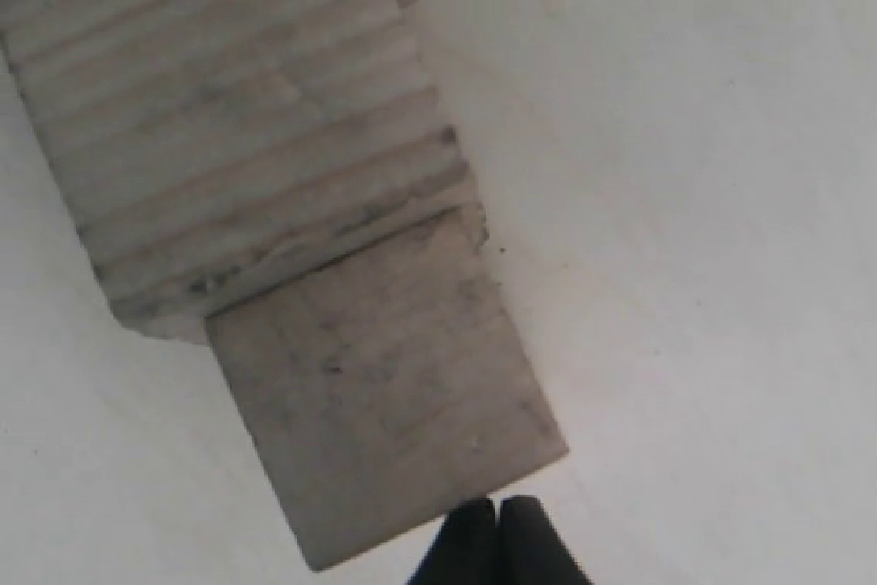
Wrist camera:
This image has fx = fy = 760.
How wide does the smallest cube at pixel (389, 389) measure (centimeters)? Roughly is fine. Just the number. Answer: 4
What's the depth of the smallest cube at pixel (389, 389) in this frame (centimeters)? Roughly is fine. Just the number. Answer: 10
